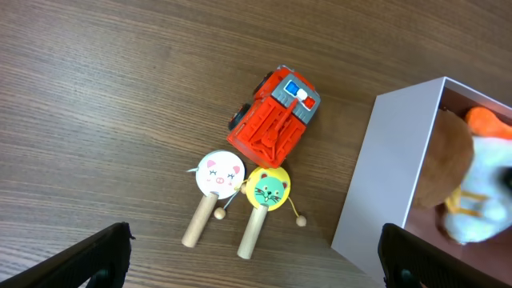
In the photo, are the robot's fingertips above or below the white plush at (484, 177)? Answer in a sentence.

The robot's fingertips appear below the white plush at (484, 177) in the photo.

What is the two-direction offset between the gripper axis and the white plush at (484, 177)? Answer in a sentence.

Move the gripper 22 cm right and 7 cm down.

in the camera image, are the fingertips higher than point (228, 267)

Yes.

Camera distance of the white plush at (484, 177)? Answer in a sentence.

I'd estimate 25 cm.

